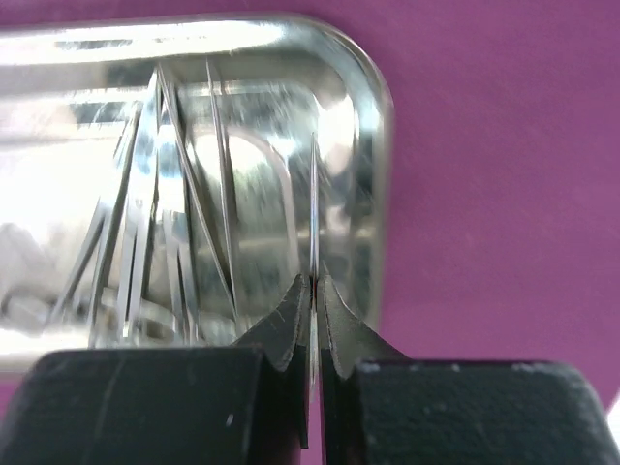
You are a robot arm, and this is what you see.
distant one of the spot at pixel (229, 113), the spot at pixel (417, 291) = the spot at pixel (417, 291)
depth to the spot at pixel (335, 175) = 0.151 m
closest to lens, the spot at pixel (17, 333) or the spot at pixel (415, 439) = the spot at pixel (415, 439)
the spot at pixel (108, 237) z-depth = 0.167 m
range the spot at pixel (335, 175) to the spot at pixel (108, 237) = 0.104 m
